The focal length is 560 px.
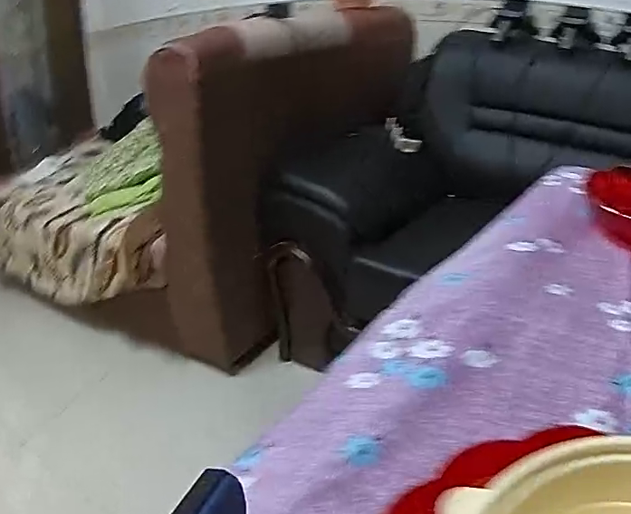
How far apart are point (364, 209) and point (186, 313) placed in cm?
58.3

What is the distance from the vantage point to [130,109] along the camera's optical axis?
2573mm

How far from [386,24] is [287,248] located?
82.2cm

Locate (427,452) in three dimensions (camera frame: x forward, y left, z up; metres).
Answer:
(0.303, -0.062, -0.113)

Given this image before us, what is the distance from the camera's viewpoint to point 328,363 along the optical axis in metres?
1.530

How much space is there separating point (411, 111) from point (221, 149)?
684mm

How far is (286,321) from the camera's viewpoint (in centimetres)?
157.3

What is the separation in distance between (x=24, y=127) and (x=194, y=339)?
200.9 cm

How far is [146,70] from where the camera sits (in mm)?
1248

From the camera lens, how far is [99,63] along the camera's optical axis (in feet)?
9.899

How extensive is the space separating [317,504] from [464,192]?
4.678ft

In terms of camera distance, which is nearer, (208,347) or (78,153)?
(208,347)

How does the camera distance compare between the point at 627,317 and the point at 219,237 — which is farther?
the point at 219,237

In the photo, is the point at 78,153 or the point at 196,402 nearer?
the point at 196,402

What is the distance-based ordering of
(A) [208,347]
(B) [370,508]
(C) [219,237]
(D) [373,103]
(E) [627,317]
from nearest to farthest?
1. (B) [370,508]
2. (E) [627,317]
3. (C) [219,237]
4. (A) [208,347]
5. (D) [373,103]

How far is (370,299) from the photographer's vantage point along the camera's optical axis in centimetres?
132.0

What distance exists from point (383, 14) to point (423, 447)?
169.1cm

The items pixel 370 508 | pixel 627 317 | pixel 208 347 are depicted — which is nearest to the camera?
pixel 370 508

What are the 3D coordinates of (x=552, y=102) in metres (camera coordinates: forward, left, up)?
(1.428, -0.644, 0.451)

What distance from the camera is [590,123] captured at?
138.0 cm

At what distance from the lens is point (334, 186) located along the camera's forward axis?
1384 mm

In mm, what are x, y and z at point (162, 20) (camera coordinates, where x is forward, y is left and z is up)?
(2594, 832, 1189)

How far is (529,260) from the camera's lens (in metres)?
0.492
